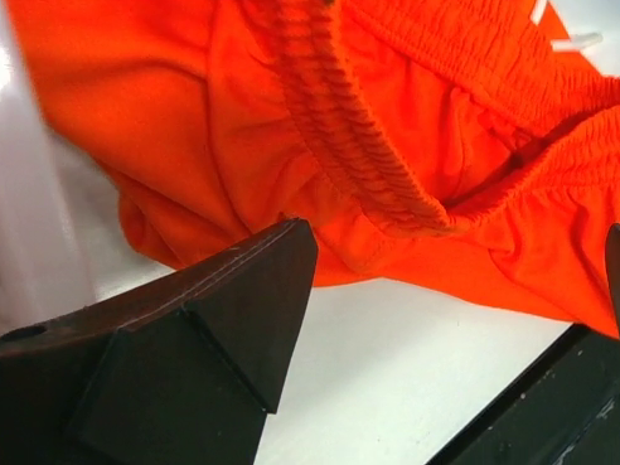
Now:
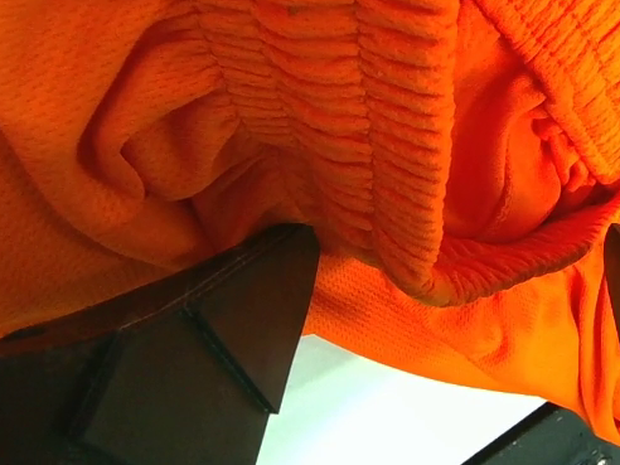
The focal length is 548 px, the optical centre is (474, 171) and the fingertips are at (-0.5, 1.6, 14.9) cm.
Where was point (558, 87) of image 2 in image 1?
[473, 87]
